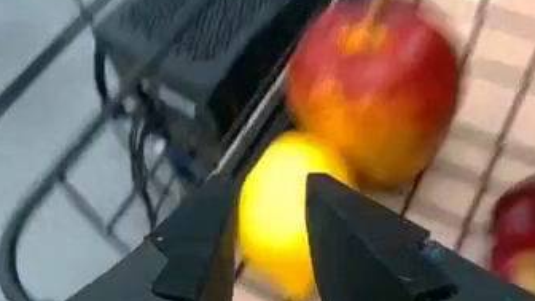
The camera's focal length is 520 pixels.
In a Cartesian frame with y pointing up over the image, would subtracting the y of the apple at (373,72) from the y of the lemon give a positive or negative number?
negative

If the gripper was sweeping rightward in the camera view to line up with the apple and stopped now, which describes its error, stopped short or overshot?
stopped short

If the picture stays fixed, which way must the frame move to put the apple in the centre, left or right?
right

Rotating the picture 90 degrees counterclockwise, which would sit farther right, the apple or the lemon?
the lemon

